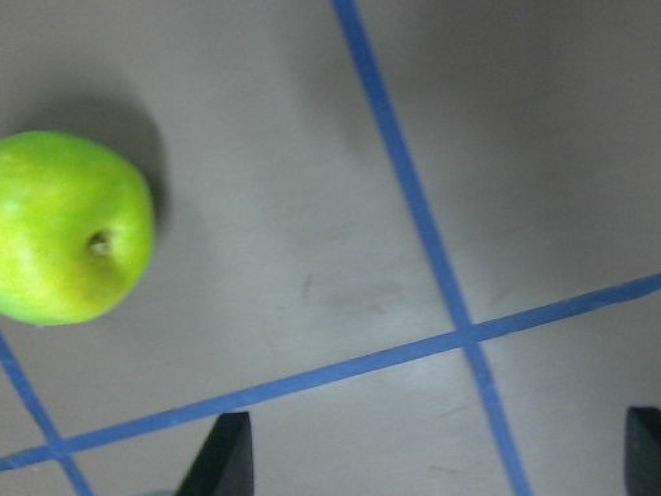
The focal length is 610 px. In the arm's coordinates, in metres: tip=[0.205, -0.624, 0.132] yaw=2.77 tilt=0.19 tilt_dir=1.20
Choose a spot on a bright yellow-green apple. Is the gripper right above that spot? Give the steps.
Bright yellow-green apple: at (57, 210)
Spot straight below the gripper: (413, 239)
Offset right in the image ~ -0.145 m
Offset up in the image ~ 0.028 m
Image right, in the arm's axes = (cos(yaw), sin(yaw)) = (cos(2.77), sin(2.77)) = (-0.932, 0.363)
Image up, in the arm's axes = (-sin(yaw), cos(yaw)) = (-0.363, -0.932)
Move = offset right * image right + offset up * image up = -0.145 * (-0.932, 0.363) + 0.028 * (-0.363, -0.932) = (0.125, -0.079) m
Goal = tip + move = (0.205, -0.624) + (0.125, -0.079) = (0.330, -0.703) m
Distance to move = sqrt(0.125**2 + (-0.079)**2) = 0.148 m
Lined up (within 0.02 m)? 0.148 >= 0.02, so no
